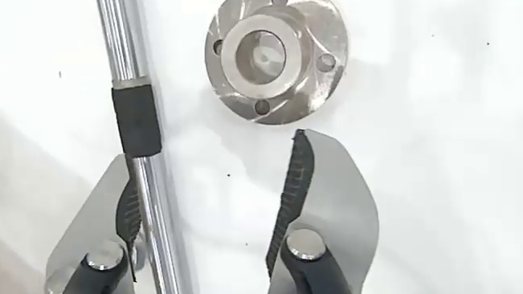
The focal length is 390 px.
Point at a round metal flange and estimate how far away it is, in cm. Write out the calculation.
Position in the image: (259, 65)
Edge pixels: (205, 51), (347, 51)
Size in the image = 347 - 205 = 142 px
True size ≈ 5.6 cm
Distance = focal length · true size / size in the image = 390 · 5.6 / 142 = 15.4 cm
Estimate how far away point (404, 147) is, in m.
0.14
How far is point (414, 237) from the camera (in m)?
0.15
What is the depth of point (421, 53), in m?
0.13
